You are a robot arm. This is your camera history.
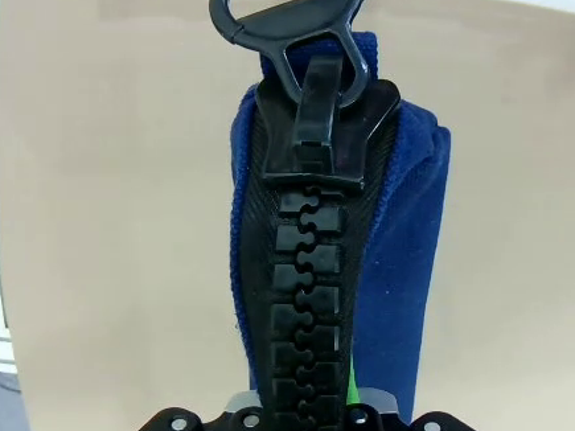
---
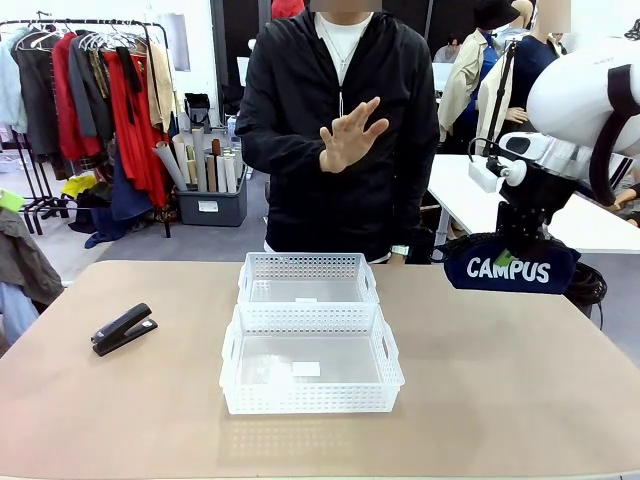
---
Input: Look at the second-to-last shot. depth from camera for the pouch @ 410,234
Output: 13.6 cm.
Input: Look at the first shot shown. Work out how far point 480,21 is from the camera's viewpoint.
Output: 33.9 cm.
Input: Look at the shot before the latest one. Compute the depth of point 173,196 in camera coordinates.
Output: 35.3 cm.
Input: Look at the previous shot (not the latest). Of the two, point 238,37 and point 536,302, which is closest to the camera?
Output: Point 238,37.
